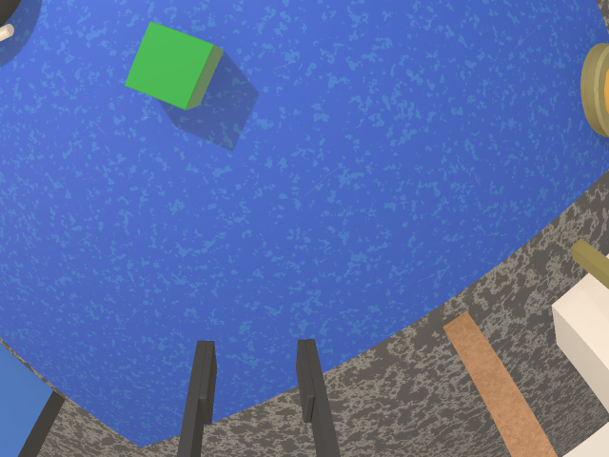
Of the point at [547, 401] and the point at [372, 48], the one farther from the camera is the point at [547, 401].
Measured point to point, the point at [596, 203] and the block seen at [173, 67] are 67 inches apart.
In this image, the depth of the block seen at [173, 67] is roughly 7 inches.
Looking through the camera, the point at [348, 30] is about 8 inches away.
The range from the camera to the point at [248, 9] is 7 inches.
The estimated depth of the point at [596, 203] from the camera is 46 inches.
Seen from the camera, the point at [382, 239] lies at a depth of 10 inches.
